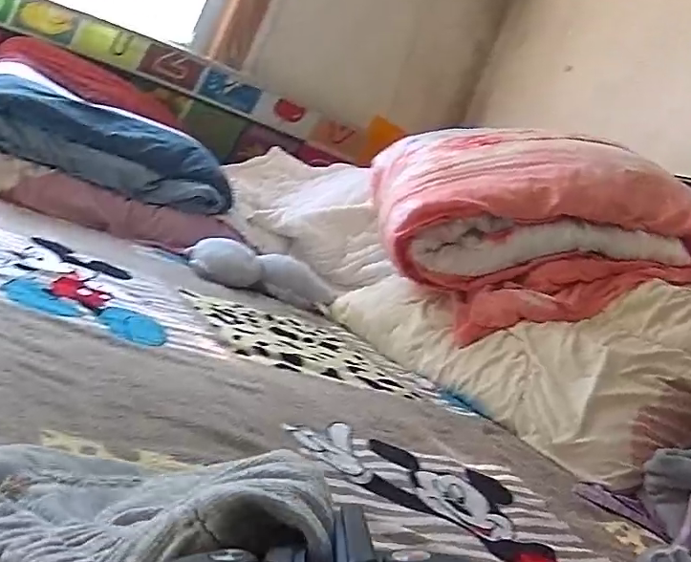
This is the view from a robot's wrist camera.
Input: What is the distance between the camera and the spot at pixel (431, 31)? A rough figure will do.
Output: approximately 2.1 meters
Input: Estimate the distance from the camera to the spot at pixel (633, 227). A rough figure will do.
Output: approximately 1.1 meters
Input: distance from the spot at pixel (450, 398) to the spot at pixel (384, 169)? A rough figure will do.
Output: approximately 0.6 meters
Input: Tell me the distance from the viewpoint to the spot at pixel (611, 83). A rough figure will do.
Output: approximately 1.7 meters
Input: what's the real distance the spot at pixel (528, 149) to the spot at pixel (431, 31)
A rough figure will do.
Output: approximately 1.0 meters
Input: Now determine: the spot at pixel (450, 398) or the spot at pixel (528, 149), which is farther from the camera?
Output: the spot at pixel (528, 149)
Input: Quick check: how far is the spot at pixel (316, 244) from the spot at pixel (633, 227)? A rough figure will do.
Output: approximately 0.6 meters
